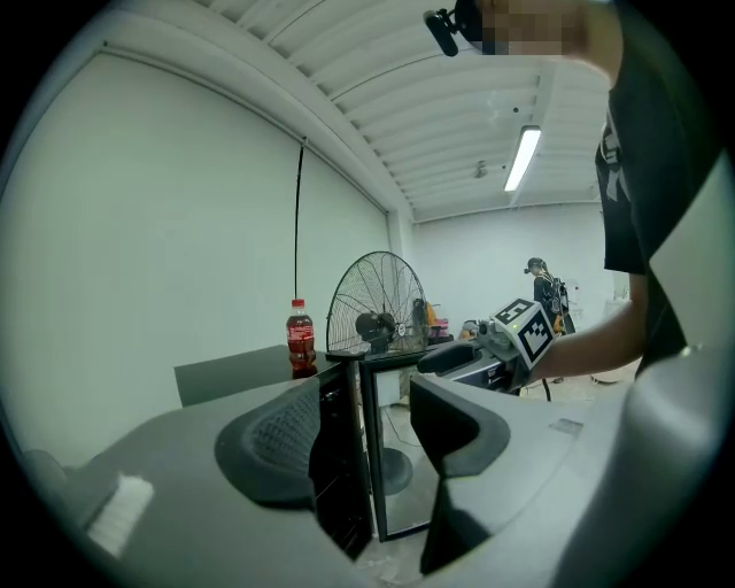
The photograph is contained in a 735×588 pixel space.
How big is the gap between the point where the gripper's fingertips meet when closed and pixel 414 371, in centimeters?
36.0

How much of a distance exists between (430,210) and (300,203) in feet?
8.907

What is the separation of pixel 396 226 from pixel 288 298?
6.878 ft

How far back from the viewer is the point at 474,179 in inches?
81.47

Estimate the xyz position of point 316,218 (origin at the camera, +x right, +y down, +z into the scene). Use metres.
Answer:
(-0.407, -0.587, 1.273)

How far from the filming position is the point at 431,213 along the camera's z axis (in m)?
3.034

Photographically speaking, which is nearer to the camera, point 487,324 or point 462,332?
point 487,324

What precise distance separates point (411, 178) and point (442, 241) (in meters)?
1.362

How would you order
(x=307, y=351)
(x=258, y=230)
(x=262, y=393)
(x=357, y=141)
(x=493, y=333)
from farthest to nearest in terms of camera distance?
(x=357, y=141) > (x=258, y=230) > (x=307, y=351) > (x=493, y=333) > (x=262, y=393)

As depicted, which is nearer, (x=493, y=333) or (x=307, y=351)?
(x=493, y=333)

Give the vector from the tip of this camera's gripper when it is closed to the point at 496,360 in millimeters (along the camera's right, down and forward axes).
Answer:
(159, 34, 77)

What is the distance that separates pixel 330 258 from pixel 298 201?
513mm

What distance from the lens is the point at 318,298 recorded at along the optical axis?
1266 millimetres

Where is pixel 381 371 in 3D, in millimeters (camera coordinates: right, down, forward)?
(33, 191, 399)

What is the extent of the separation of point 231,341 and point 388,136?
2195mm

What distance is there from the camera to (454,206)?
111.33 inches

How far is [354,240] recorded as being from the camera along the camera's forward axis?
5.759 ft

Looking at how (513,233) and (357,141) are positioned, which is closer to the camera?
(357,141)

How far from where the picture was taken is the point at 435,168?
1919 mm

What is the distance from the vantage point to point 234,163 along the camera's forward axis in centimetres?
67.8

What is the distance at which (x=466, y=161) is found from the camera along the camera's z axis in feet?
5.637

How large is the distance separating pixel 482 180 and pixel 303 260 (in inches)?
109.81

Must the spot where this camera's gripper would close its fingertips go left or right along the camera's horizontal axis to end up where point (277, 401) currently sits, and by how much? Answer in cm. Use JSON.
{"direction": "left", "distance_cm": 4.8}

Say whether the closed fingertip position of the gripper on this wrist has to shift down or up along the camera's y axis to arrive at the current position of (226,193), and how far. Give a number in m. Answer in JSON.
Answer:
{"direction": "up", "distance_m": 0.565}

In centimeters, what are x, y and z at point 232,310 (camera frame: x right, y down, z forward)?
(-65.8, 8.5, 71.5)

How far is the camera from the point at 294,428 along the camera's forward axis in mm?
69

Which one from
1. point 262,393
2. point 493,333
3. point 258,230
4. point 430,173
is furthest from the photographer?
point 430,173
